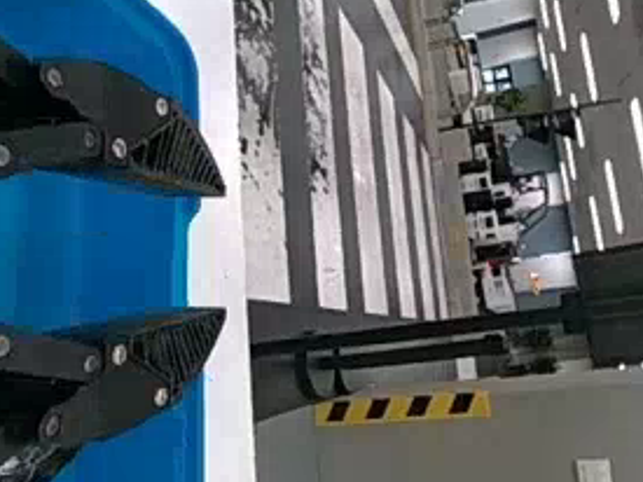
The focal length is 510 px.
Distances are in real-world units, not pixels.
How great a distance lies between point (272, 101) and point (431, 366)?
3.358m

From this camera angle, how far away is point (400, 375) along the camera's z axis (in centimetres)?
378.0

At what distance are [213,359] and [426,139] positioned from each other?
6.589 meters

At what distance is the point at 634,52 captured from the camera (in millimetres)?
5286

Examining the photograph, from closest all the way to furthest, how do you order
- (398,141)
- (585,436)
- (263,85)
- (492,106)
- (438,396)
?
(585,436), (438,396), (263,85), (398,141), (492,106)

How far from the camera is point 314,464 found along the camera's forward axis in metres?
2.253

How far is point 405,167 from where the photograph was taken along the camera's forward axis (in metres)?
5.110

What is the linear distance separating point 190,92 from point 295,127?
2373 mm

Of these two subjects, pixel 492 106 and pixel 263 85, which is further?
pixel 492 106

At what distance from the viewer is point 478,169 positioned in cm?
783.6

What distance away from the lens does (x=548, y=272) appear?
7.889 meters

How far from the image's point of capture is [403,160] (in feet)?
16.656

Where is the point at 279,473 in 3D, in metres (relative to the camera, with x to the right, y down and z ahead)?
(-0.156, 0.905, 1.989)

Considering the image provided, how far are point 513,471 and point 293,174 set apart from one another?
1671 millimetres

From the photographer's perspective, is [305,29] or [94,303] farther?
[305,29]

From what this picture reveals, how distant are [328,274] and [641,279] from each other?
1.705 m

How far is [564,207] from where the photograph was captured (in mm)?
7665

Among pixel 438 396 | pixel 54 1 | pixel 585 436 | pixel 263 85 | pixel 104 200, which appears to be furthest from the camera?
pixel 263 85

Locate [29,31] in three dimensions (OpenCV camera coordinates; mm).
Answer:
(-166, -121, 316)

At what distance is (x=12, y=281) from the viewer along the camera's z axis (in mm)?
295

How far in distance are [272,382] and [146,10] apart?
1887 millimetres

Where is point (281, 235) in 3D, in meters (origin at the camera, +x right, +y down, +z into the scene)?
(-0.168, -0.025, 2.337)
